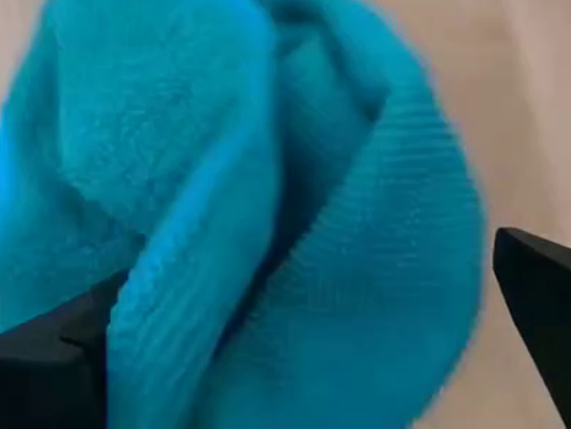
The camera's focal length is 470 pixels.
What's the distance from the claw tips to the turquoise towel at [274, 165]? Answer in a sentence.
From the end effector fingertips to the turquoise towel at [274, 165] it is 3.7 centimeters.
